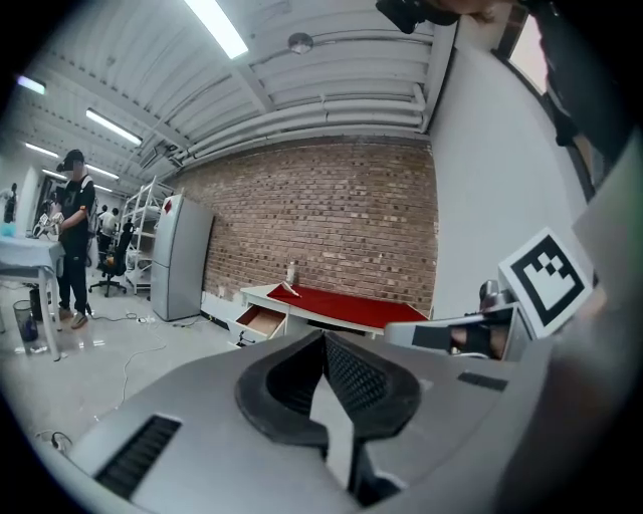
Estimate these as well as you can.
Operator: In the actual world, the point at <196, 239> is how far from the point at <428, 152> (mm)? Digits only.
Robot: 2979
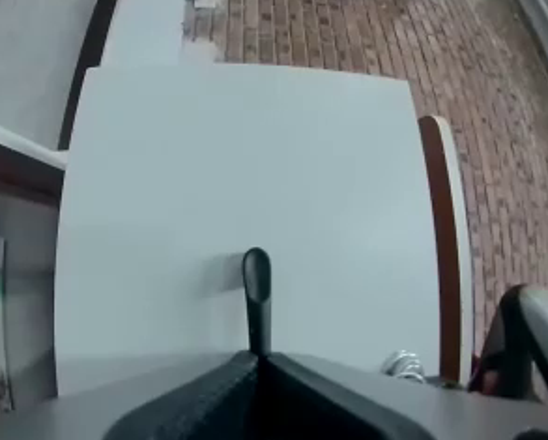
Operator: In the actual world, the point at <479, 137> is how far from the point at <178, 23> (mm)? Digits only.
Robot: 1287
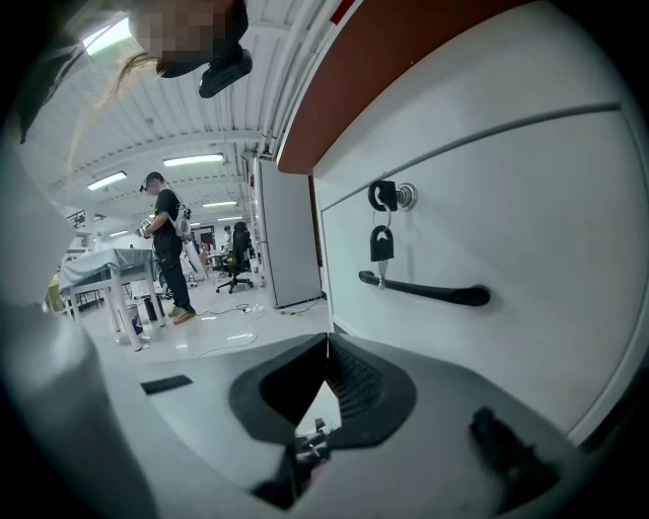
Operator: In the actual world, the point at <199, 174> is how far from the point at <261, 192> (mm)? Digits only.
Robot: 3500
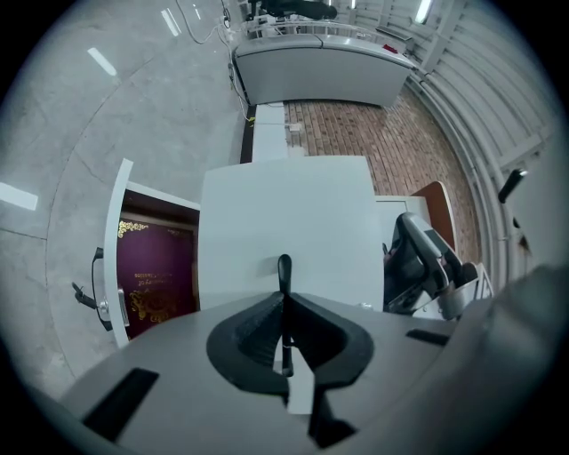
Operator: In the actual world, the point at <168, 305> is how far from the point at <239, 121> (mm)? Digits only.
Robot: 1221
